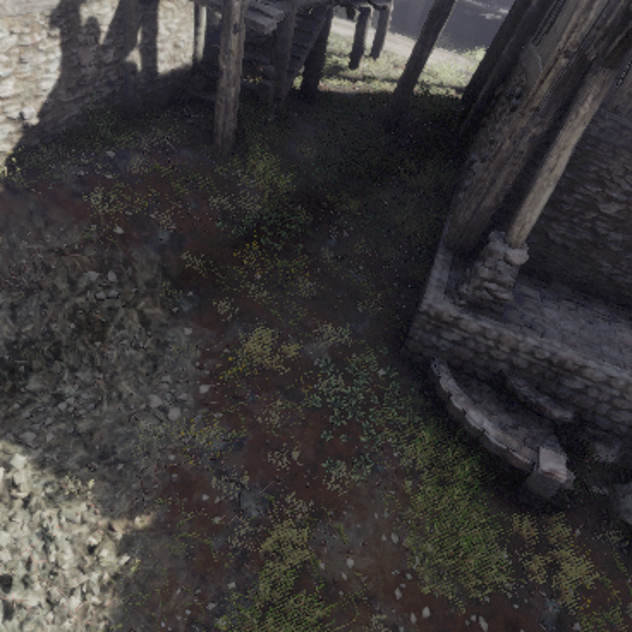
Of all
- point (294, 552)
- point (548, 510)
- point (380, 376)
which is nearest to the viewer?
point (294, 552)

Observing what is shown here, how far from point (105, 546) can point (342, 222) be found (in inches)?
298

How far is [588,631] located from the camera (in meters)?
7.34

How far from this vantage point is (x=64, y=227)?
842 centimetres

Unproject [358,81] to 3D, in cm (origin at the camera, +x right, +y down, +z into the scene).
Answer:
(127, -724, 1694)

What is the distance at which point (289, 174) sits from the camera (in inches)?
461

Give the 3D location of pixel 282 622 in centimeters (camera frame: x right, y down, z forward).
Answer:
(-38, 340, 613)

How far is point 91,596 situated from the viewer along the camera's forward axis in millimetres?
6217

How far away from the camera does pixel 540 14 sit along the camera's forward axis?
12253 millimetres

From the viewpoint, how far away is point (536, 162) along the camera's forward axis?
9639mm

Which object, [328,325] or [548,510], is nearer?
[548,510]

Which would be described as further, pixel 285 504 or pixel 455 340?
pixel 455 340

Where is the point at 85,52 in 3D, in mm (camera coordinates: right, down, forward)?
(-3963, -4513, 9157)

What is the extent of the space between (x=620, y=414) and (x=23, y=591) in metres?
8.73

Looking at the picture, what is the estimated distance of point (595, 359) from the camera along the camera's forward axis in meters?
8.85

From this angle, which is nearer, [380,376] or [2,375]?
[2,375]

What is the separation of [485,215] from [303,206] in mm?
3639

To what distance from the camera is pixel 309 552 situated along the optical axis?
23.0 ft

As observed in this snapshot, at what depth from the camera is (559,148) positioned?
7.70m

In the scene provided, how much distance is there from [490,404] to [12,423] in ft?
23.3

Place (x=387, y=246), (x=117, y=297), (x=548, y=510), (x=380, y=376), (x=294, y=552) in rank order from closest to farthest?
(x=294, y=552) → (x=548, y=510) → (x=117, y=297) → (x=380, y=376) → (x=387, y=246)

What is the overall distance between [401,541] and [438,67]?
17.3m

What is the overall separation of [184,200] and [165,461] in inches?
186
